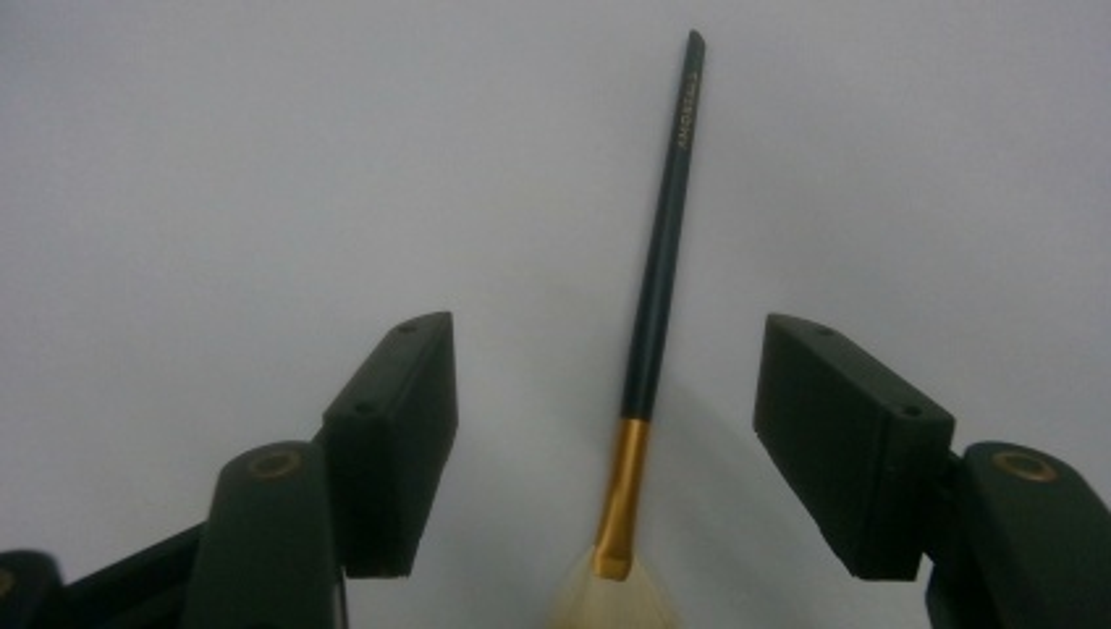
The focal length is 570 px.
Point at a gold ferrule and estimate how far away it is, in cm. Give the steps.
Location: (611, 562)
Edges: (609, 578), (635, 421)
Apparent size = sqrt((635 - 609)**2 + (578 - 421)**2) = 159 px
Actual size ~ 3.6 cm
Distance = focal length * actual size / apparent size = 570 * 3.6 / 159 = 12.9 cm
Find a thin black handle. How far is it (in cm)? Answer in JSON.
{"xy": [653, 307], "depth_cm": 14.4}
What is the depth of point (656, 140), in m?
0.16
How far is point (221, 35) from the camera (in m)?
0.17
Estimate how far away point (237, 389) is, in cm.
14.9
